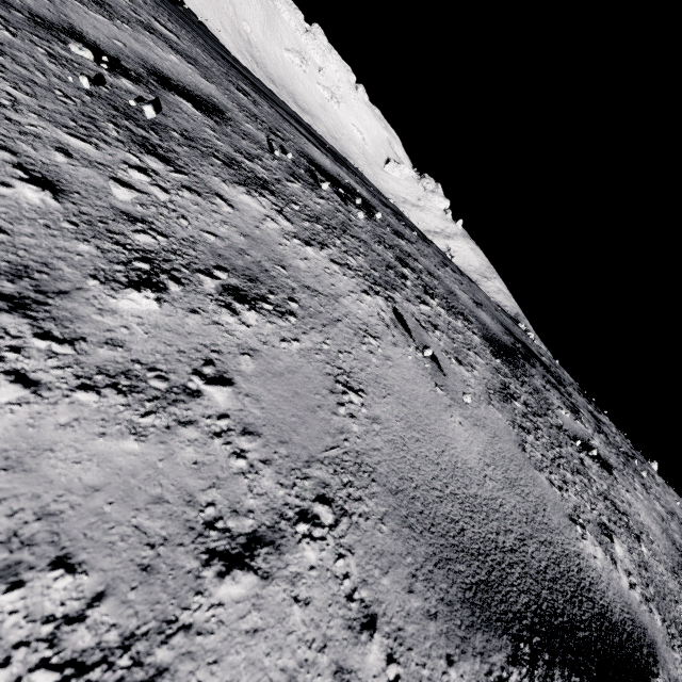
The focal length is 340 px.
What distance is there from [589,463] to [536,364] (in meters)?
1.79

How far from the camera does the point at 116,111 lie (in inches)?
48.9

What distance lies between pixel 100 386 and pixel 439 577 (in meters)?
0.88

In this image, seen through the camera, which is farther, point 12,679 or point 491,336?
point 491,336

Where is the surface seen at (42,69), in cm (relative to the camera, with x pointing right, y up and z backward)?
(-97, 88, -111)

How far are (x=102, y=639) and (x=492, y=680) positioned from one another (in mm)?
819

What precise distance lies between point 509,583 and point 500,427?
807 millimetres

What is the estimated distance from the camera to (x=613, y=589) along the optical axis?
139 cm

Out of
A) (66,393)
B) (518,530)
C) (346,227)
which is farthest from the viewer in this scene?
(346,227)

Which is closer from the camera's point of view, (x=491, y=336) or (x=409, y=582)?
(x=409, y=582)

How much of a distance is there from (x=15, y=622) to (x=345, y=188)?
10.6 feet

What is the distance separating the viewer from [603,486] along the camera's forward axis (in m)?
2.42

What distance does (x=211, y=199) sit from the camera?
1280 mm

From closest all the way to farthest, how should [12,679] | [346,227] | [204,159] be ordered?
[12,679] < [204,159] < [346,227]

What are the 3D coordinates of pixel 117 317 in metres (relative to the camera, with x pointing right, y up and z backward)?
(-0.48, 0.05, -0.73)

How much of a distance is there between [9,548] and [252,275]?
2.85 ft

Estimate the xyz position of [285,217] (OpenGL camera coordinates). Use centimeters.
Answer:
(-26, 58, -161)

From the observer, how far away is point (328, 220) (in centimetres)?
202

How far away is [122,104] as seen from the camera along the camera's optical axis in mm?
1294

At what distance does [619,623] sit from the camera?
1261mm

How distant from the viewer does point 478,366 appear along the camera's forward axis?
7.27ft

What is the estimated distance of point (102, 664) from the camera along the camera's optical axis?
425 mm

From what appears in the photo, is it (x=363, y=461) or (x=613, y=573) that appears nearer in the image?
(x=363, y=461)
